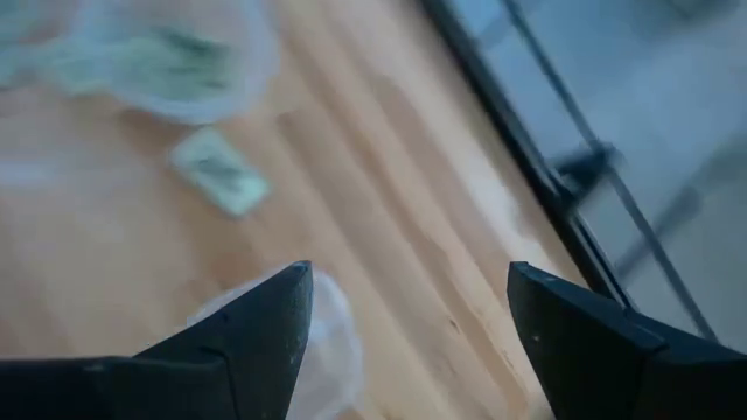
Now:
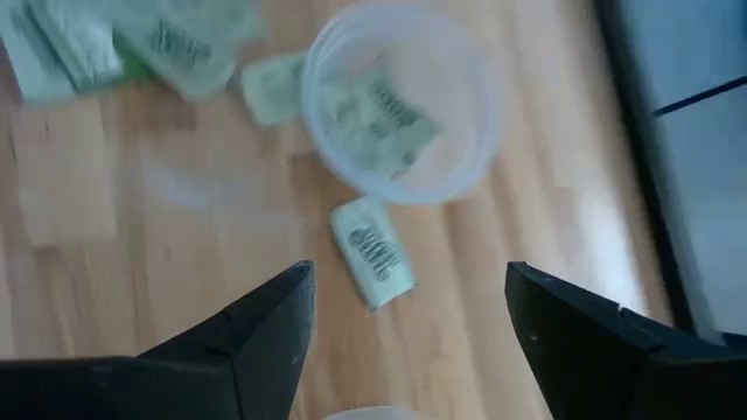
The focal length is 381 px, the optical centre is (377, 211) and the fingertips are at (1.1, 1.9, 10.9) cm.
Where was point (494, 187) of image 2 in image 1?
[319, 97]
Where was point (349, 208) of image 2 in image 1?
[187, 144]
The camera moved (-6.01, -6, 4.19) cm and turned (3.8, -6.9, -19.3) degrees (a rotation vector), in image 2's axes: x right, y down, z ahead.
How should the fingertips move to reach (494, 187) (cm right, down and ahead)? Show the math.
In image 1: (319, 97)
Lens distortion: small
Corrected for the turn = (319, 97) rotated by (-3.8, 6.9, 19.3) degrees = (401, 119)
Disparity in x = 401 - 494 = -93 px
Pixels from centre = 401 - 377 = 24 px
Depth = (focal length · move right - pixels from centre · move ahead) / disparity = (381 · (-6.01) - 24 · 4.19) / (-93) = (-2289.81 - 100.56) / (-93) = -2390.37 / (-93) = 25.7 cm
Right of the camera = (x - centre x) · depth / focal length = (494 - 377) · 25.7 / 381 = 7.9 cm
Down from the camera = (y - centre y) · depth / focal length = (187 - 211) · 25.7 / 381 = -1.6 cm
Offset = (right, down, depth) - fingertips = (7.9, -1.6, 25.7) - (1.1, 1.9, 10.9) = (6.8, -3.5, 14.8) cm
Between the fingers? no
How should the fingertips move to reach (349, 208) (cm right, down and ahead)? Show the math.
In image 1: (187, 144)
Lens distortion: small
Corrected for the turn = (187, 144) rotated by (-3.8, 6.9, 19.3) degrees = (269, 124)
Disparity in y = 124 - 208 = -84 px
Pixels from centre = 124 - 211 = -87 px
Depth = (focal length · move down - pixels from centre · move ahead) / disparity = (381 · (-6) - (-87) · 4.19) / (-84) = (-2286 - (-364.53)) / (-84) = -1921.47 / (-84) = 22.9 cm
Right of the camera = (x - centre x) · depth / focal length = (349 - 377) · 22.9 / 381 = -1.7 cm
Down from the camera = (y - centre y) · depth / focal length = (208 - 211) · 22.9 / 381 = -0.2 cm
Offset = (right, down, depth) - fingertips = (-1.7, -0.2, 22.9) - (1.1, 1.9, 10.9) = (-2.8, -2.1, 12.0) cm
Between the fingers? no
